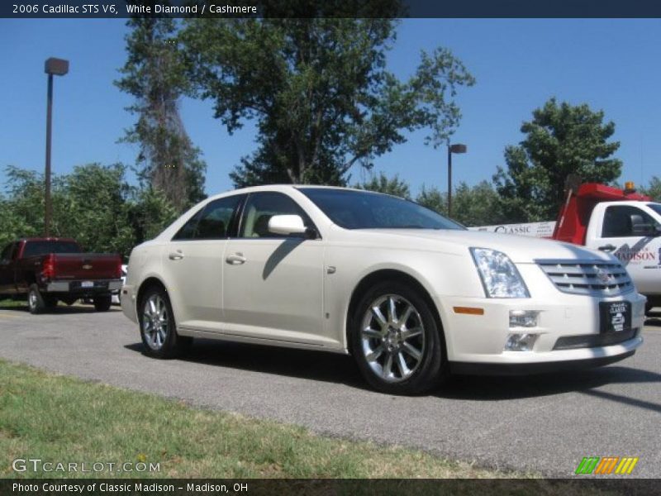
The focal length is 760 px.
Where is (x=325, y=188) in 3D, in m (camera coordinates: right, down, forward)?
(-0.05, -0.54, 6.98)

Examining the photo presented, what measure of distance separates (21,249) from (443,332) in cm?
1577

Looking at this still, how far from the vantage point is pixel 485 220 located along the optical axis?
56.8 meters

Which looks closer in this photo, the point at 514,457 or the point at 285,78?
the point at 514,457

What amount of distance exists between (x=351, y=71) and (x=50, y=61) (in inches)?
601

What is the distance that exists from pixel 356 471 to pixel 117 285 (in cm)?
1445

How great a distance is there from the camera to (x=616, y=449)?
3.99 m

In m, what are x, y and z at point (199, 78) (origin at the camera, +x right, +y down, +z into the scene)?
(-6.36, -8.25, 36.78)

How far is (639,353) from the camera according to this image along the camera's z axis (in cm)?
760

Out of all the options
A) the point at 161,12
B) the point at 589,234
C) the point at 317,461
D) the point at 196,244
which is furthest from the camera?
the point at 161,12

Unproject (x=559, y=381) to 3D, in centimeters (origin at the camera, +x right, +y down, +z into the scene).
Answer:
(182, 106, 600)

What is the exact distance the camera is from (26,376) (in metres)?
6.27

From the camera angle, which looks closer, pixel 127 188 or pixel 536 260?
pixel 536 260

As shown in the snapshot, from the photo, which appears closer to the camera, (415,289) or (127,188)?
(415,289)

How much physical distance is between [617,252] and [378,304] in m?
7.67

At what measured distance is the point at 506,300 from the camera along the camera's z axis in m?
5.08

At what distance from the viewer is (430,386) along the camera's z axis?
534cm

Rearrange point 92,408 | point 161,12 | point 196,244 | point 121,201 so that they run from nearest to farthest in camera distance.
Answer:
point 92,408, point 196,244, point 121,201, point 161,12

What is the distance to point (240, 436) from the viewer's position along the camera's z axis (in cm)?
413

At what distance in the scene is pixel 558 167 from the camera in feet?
115

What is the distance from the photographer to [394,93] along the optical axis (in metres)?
35.9

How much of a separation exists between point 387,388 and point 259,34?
3074 cm

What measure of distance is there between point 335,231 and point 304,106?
96.7 feet
